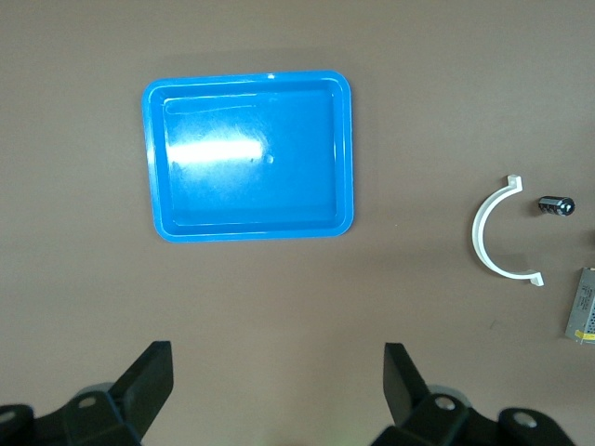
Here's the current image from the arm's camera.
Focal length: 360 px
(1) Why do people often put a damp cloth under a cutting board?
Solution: It keeps the board from sliding around while they chop.
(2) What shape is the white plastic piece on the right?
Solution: A curved C shape
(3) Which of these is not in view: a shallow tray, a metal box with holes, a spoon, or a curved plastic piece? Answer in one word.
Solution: Spoon
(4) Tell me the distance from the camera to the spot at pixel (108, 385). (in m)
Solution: Somewhere near 0.675 m.
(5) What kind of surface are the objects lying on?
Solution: They are lying on a plain, smooth, brownish-grey surface.
